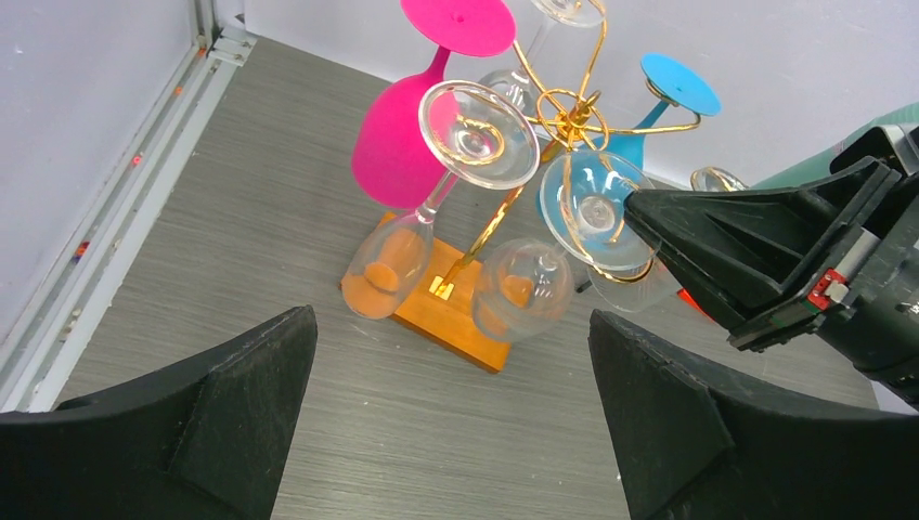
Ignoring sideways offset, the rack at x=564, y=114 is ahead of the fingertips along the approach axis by 20.0 centimetres.
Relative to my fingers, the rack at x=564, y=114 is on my right.
